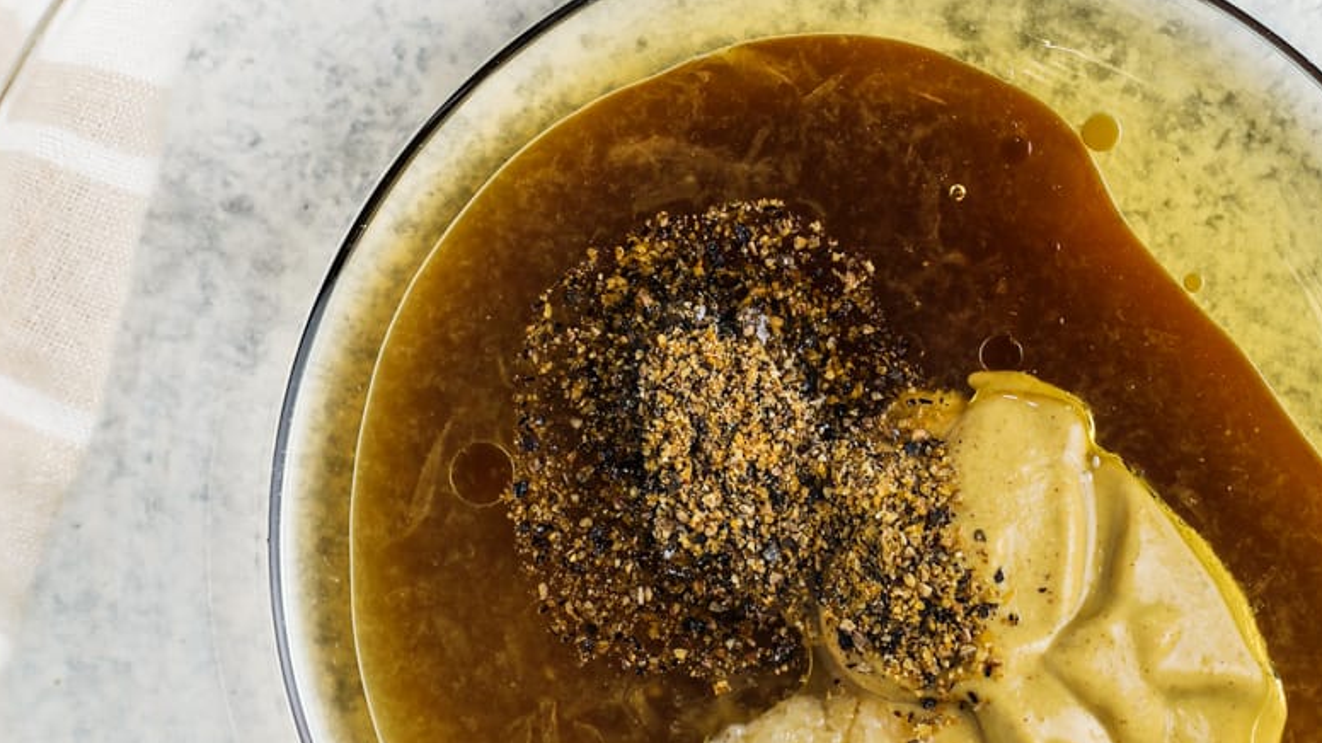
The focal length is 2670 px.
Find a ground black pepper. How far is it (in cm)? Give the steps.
Pixel: (735, 462)
Opposite edges: (588, 254), (925, 708)
Apparent span = sqrt((925 - 588)**2 + (708 - 254)**2) = 565 px
True span ~ 6.8 cm
Distance from the camera = focal length * true span / apparent span = 2670 * 6.8 / 565 = 32.1 cm
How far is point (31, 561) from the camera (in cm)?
33.0
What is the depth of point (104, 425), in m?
0.331
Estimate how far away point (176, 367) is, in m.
0.334
